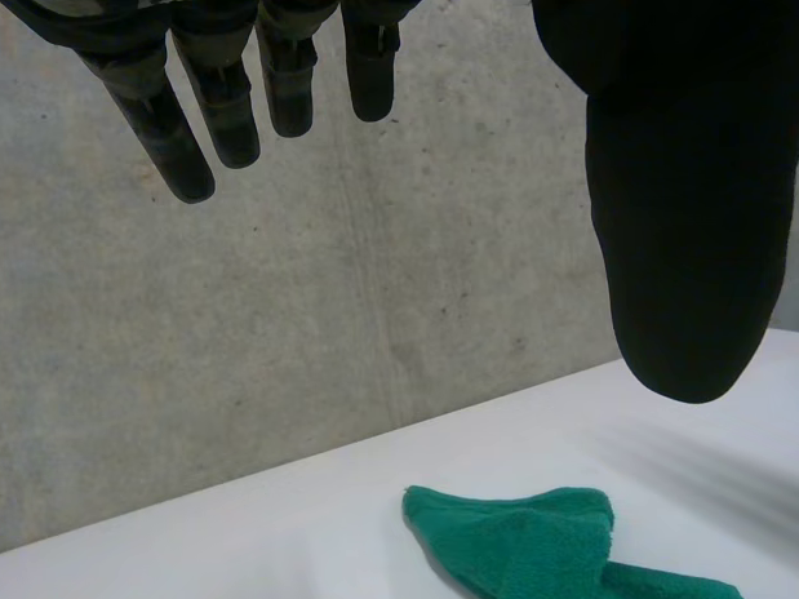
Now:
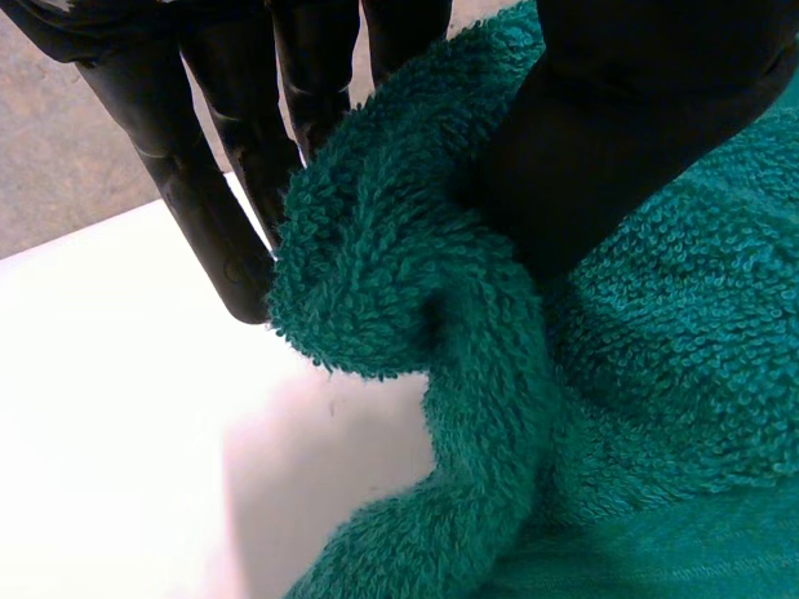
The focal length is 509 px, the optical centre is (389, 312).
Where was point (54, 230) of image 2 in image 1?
[137, 501]
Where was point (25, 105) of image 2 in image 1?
[148, 393]
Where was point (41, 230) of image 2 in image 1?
[126, 501]
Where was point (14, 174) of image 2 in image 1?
[119, 450]
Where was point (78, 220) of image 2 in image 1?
[161, 493]
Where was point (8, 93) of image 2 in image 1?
[138, 384]
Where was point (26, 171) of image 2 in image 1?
[130, 447]
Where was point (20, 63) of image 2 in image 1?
[155, 362]
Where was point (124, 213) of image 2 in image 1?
[204, 489]
